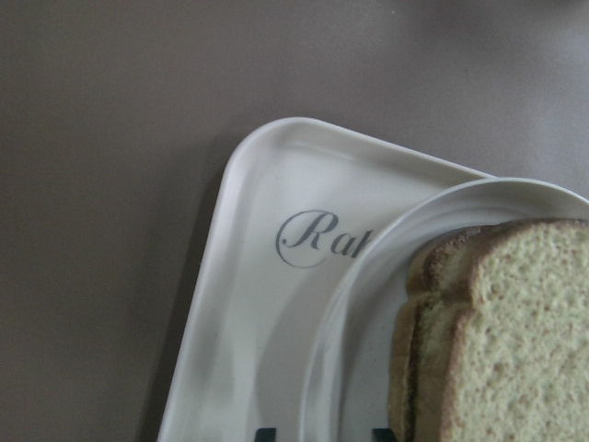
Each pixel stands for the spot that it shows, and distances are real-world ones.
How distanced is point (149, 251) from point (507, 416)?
150mm

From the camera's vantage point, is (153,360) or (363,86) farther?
(363,86)

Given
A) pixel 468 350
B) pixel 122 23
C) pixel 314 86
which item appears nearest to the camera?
pixel 468 350

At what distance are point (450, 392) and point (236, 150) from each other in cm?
12.2

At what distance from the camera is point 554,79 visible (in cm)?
24.2

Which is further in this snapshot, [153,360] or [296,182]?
[296,182]

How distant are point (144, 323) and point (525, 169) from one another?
20.6 cm

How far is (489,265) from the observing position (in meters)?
0.160

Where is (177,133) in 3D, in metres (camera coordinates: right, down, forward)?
(-0.050, -0.038, 0.181)

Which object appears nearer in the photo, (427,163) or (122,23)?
(122,23)

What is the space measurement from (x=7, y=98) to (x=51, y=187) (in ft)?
0.123

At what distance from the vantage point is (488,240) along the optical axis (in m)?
0.167

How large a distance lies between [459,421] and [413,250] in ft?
0.241

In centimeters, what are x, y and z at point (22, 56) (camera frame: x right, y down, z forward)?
(-10.7, -6.5, 16.7)

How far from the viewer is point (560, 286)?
0.165m

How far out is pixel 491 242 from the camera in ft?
0.539

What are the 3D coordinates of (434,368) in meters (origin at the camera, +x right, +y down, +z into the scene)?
(0.053, 0.055, 0.162)

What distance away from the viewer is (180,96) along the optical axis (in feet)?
0.599

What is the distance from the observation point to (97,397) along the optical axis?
16.5 centimetres

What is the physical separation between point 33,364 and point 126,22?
0.141 metres

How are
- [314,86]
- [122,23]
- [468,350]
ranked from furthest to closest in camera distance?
[314,86] → [122,23] → [468,350]

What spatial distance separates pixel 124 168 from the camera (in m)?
0.174

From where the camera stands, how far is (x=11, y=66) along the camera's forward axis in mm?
165
